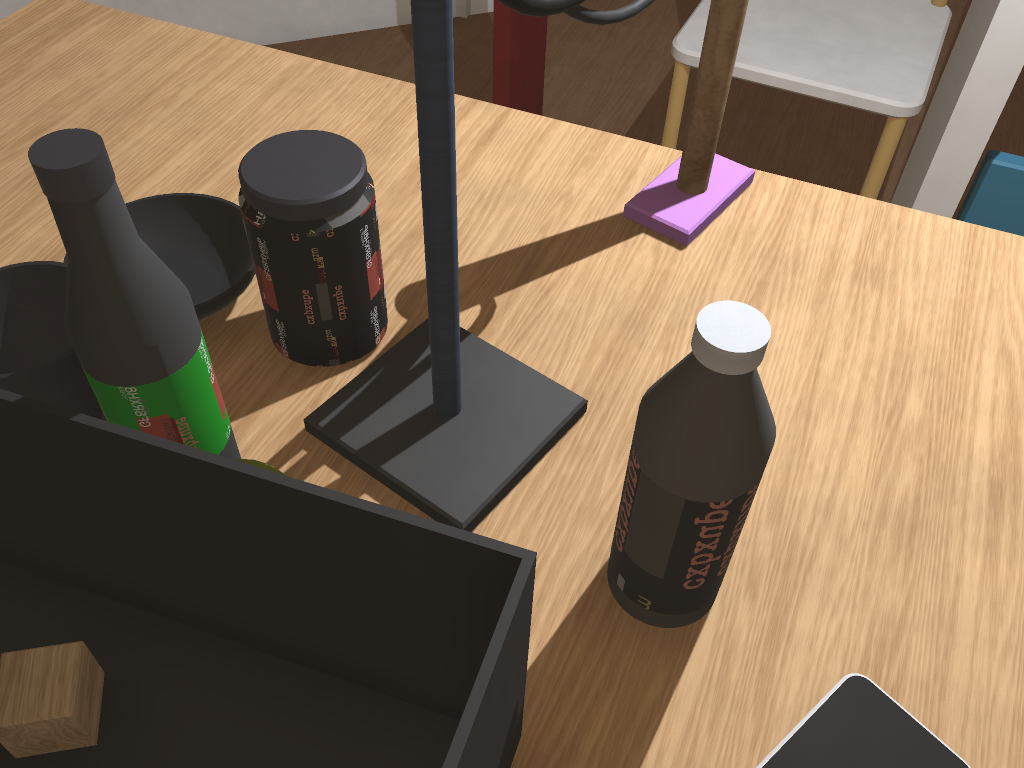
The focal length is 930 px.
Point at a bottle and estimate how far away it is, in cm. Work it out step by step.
Pixel: (127, 305)
Edge pixels: (64, 321), (182, 283)
Span in pixels = sqrt((182 - 64)**2 + (321 - 283)**2) = 124 px
Actual span ~ 5.6 cm
Distance = focal length * actual span / span in pixels = 930 * 5.6 / 124 = 42.0 cm
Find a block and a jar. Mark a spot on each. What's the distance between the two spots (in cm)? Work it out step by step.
Block: pixel (49, 699), depth ~ 42.6 cm
Jar: pixel (315, 245), depth ~ 54.1 cm
Difference across the image ~ 24.5 cm
Depth difference = 54.1 - 42.6 = 11.5 cm
Straight-line distance = sqrt(difference across the image**2 + depth difference**2) = sqrt(24.5**2 + 11.5**2) = 27.1 cm
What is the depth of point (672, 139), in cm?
176.8
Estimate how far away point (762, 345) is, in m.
0.369
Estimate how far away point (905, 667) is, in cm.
49.1
